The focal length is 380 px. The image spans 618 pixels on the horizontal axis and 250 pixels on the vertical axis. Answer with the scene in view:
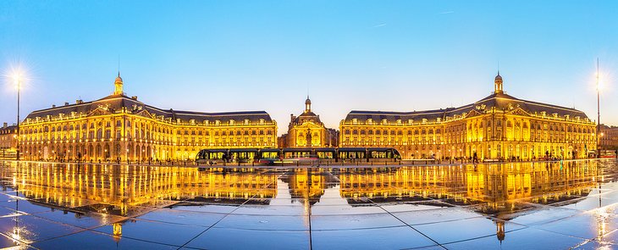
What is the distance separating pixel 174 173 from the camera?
34.7 m

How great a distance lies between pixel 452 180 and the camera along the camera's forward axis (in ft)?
78.9

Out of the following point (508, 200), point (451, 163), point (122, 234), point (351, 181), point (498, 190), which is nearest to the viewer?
point (122, 234)

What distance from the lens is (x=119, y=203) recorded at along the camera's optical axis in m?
13.5

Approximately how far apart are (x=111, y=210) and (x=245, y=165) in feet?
137

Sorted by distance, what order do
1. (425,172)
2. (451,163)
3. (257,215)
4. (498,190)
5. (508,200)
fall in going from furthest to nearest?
(451,163) > (425,172) > (498,190) > (508,200) > (257,215)

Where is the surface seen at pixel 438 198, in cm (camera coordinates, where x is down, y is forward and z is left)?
(293, 1498, -517)

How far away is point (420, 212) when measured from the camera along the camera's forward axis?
11.8m

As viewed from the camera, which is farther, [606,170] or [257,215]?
[606,170]

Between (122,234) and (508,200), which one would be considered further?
(508,200)

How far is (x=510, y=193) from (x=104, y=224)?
612 inches

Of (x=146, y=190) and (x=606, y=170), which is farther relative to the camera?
(x=606, y=170)

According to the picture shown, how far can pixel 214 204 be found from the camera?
531 inches

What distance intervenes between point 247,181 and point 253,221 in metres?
13.8

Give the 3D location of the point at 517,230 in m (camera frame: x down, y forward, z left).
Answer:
(2.55, 9.07, -5.03)

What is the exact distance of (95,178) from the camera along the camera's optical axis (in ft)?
85.9

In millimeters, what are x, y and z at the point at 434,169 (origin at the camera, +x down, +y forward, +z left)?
(4838, 40594, -13554)

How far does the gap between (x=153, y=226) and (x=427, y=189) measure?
43.8 ft

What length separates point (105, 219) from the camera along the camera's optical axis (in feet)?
34.2

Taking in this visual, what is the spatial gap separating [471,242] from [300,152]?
231ft

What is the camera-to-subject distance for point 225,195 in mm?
16266

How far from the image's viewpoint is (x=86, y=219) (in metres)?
10.3

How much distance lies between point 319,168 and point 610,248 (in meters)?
39.1
